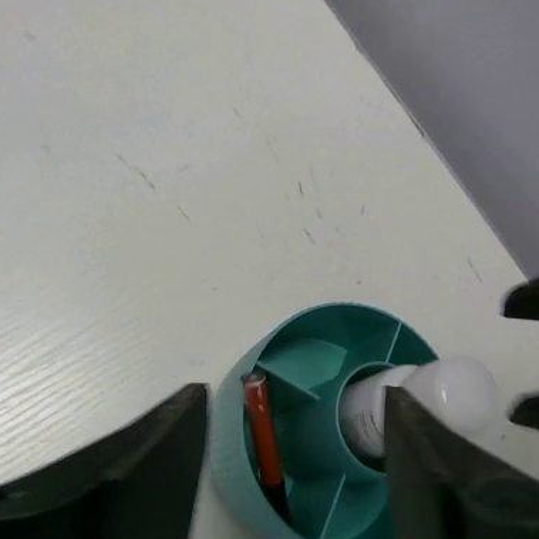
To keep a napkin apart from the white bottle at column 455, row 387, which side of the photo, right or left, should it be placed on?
left
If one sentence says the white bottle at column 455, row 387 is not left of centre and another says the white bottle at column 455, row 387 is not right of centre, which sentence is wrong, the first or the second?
the second
